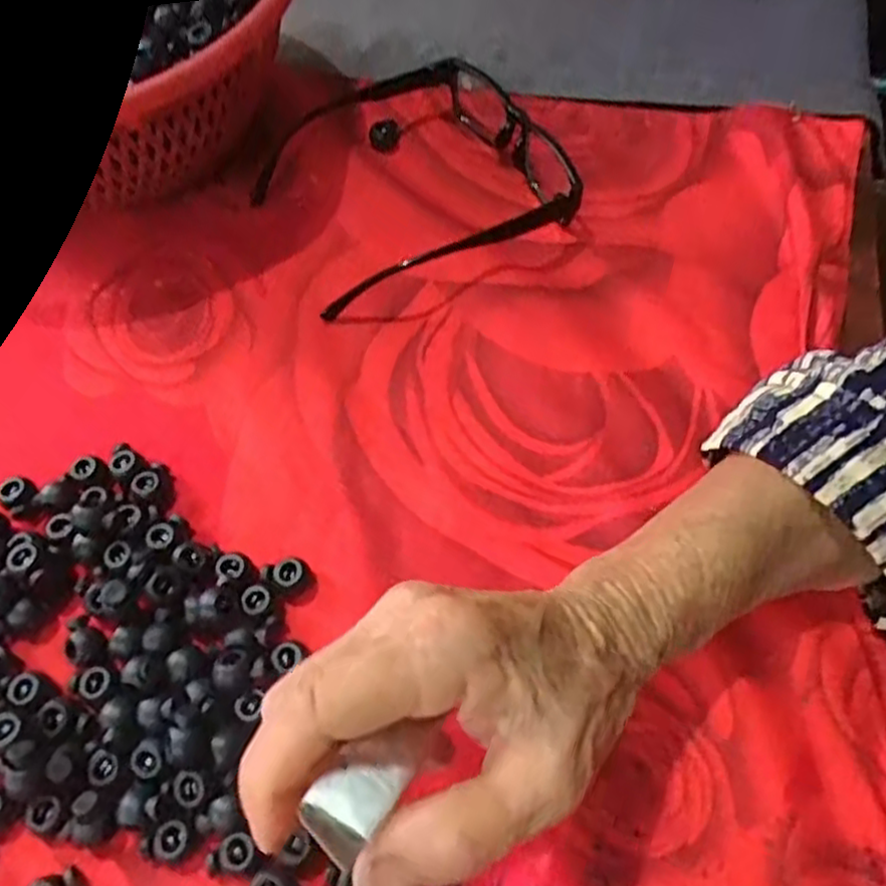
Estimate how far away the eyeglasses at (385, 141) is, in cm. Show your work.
Edge pixels: (252, 205), (513, 99)
True span ≈ 15.4 cm
Span in pixels = √((513 − 252)² + (205 − 99)²) = 282 px
Focal length ≈ 730 px
Depth = focal length × true span / span in pixels = 730 × 15.4 / 282 = 39.9 cm
